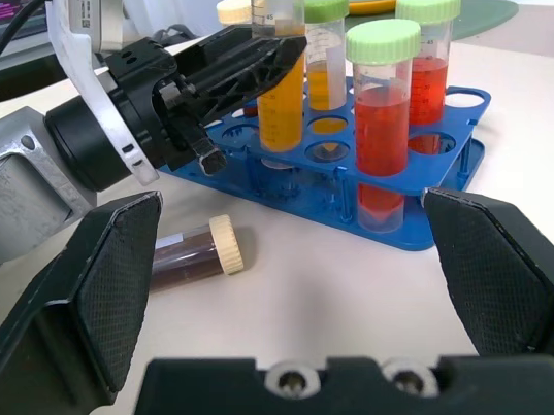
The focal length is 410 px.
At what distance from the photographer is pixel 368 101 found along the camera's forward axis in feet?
0.627

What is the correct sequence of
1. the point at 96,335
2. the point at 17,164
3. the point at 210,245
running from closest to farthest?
the point at 96,335 < the point at 17,164 < the point at 210,245

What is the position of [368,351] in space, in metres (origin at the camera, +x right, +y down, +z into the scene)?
(0.038, 0.060, 0.173)

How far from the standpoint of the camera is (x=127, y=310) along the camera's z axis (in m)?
0.076

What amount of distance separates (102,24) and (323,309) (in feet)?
0.534

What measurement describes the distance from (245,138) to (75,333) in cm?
22.1

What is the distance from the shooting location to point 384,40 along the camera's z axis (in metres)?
0.173

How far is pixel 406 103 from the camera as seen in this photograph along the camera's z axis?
194 millimetres

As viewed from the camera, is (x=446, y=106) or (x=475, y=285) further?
(x=446, y=106)

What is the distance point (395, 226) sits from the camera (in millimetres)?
224

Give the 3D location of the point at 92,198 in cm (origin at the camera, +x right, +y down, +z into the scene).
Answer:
(-9.3, -0.5, 20.1)

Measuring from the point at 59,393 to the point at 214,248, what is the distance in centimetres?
15.3

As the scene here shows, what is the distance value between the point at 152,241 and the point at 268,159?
0.514 ft

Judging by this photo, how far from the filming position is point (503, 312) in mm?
73

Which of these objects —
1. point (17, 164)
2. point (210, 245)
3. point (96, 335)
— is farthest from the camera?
point (210, 245)

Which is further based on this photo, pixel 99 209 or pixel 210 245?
pixel 210 245

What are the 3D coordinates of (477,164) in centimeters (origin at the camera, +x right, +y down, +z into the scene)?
(12.5, -2.7, 26.2)

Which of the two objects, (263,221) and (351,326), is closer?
(351,326)

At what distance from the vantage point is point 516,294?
7.0cm

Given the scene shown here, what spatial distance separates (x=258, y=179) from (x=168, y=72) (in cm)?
10.4

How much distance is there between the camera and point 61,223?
188 mm

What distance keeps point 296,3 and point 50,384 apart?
0.199 m

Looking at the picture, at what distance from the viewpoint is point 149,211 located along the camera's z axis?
0.094 m
